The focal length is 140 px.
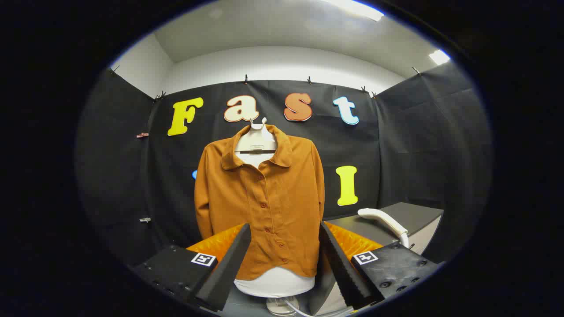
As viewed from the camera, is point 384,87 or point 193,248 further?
point 384,87

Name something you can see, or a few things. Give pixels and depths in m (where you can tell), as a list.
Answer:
- steamer (382, 219): 0.391 m
- white form (274, 281)
- shirt (264, 198): 0.419 m
- dark-topped box (418, 215)
- square marker (204, 258): 0.060 m

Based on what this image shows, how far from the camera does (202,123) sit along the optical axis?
2.645 feet

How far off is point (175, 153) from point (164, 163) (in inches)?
5.17

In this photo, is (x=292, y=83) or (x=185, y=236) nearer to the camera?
(x=185, y=236)

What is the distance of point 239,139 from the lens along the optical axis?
46.3 centimetres

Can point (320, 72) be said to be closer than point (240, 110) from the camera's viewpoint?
No

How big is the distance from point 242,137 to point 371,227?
1.929ft

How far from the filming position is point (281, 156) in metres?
0.44

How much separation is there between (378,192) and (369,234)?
31.59 inches

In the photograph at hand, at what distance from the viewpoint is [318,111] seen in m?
0.96

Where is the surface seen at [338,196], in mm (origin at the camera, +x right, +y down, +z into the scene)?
(377, 257, 941)

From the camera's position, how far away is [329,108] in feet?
3.21

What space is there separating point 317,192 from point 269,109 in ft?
2.36

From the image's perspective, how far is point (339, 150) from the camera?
97.6cm

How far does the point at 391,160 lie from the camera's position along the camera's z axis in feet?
3.08

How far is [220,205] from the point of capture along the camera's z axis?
392mm

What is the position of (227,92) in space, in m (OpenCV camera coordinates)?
(-0.408, -0.585, 0.844)
